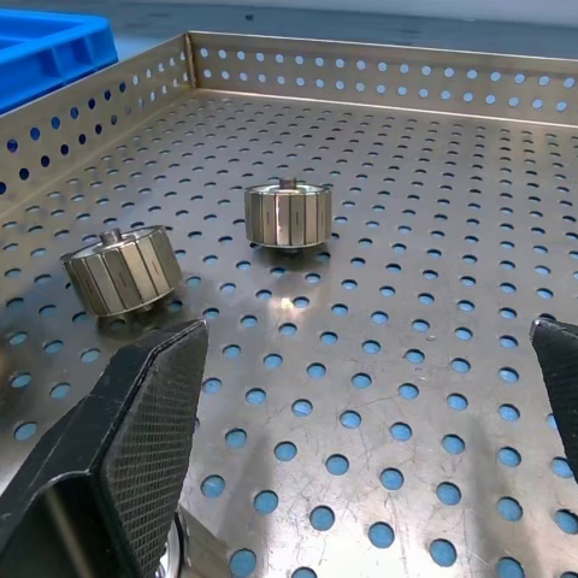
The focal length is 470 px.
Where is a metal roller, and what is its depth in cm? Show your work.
Position in the image: (122, 273)
Endpoints: (76, 290), (172, 249)
Apparent size = sqrt((172 - 76)^2 + (290 - 249)^2) = 104 px
Physical size ≈ 3.6 cm
Distance from the camera = focal length * physical size / apparent size = 470 * 3.6 / 104 = 16.3 cm
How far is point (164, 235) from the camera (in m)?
0.169
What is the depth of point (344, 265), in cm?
19.6
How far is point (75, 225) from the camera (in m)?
0.223
